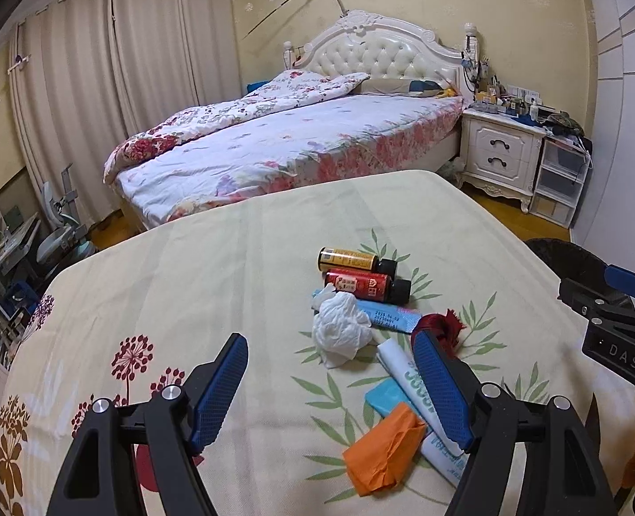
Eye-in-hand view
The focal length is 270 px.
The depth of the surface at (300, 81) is 196 centimeters.
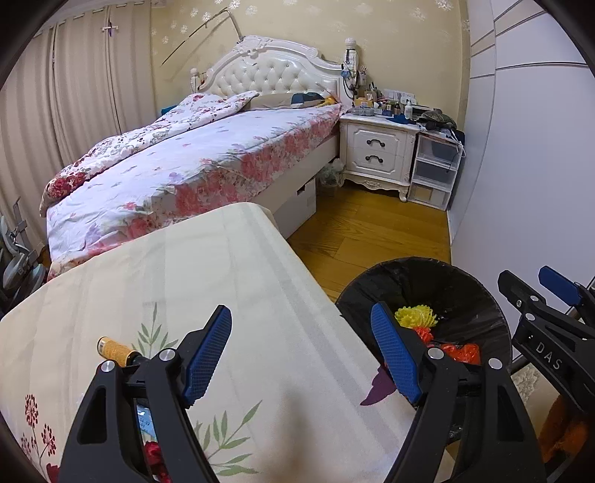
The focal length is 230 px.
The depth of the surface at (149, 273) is 24 centimeters.
